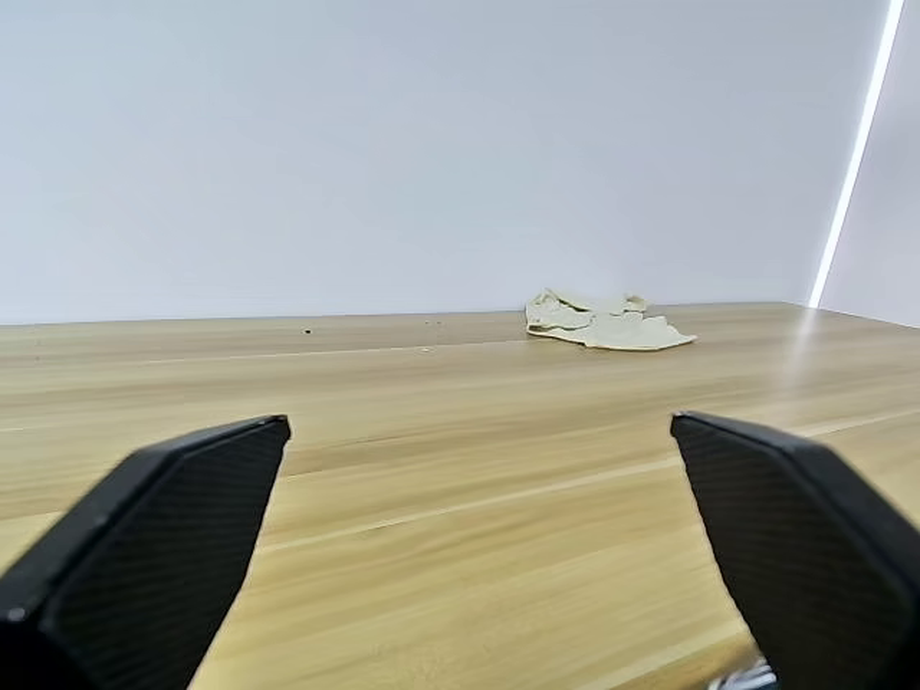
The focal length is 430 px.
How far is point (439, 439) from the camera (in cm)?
31.7
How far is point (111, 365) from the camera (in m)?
0.408
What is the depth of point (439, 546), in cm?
21.8
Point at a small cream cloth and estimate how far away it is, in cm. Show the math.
Pixel: (614, 324)
Edge pixels: (526, 314), (673, 327)
Size in the image = √((673 − 526)² + (327 − 314)²) = 148 px
Real size ≈ 21.5 cm
Distance from the camera = focal length × real size / size in the image = 430 × 21.5 / 148 = 62.5 cm
